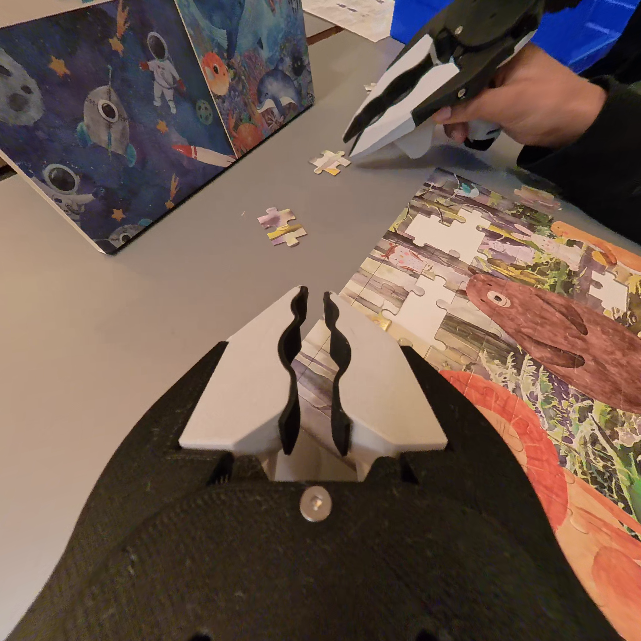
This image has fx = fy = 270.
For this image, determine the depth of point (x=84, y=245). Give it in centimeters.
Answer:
20.5
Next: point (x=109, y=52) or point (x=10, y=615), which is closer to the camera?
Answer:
point (x=10, y=615)
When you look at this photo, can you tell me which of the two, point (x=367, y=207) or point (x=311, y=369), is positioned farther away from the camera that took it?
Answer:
point (x=367, y=207)
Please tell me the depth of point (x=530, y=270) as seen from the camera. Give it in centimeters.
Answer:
23.2
